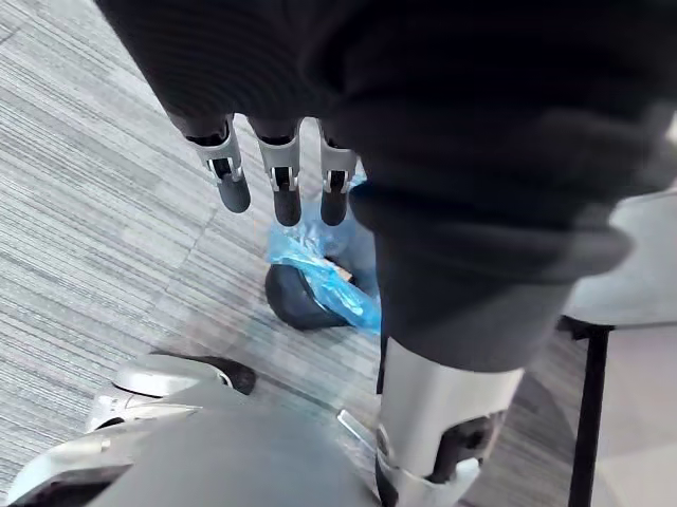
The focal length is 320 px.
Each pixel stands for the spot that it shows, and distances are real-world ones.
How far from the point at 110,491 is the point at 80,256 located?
1.597ft

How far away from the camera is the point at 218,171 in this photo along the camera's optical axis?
14.7 centimetres

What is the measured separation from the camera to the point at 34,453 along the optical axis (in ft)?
1.415

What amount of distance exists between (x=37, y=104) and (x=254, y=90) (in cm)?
68.7

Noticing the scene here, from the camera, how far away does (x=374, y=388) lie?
25.23 inches

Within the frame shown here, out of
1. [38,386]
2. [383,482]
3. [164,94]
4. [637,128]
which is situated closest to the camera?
[637,128]

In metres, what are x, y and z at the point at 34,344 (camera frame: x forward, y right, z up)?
(0.459, -0.451, -0.118)

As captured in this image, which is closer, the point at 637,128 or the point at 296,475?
the point at 637,128

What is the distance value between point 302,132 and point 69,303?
1.686 ft

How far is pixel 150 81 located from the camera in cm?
7.9

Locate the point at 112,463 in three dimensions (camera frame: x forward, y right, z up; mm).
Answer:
(173, -127, -108)

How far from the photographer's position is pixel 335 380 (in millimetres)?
613

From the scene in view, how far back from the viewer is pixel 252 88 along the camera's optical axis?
0.074m

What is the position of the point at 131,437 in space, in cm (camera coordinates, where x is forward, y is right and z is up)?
(19.8, -13.3, -10.8)

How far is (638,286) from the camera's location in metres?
0.603

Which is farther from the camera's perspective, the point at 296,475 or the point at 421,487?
the point at 296,475

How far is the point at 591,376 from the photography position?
35.26 inches

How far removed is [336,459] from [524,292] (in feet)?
0.640

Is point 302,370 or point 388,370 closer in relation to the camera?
point 388,370

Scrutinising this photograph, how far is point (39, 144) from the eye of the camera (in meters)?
0.504

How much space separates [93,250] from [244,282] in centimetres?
23.4

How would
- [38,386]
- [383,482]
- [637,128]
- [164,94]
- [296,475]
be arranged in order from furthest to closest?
[38,386] → [296,475] → [383,482] → [164,94] → [637,128]

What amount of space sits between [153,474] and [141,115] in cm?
61.6
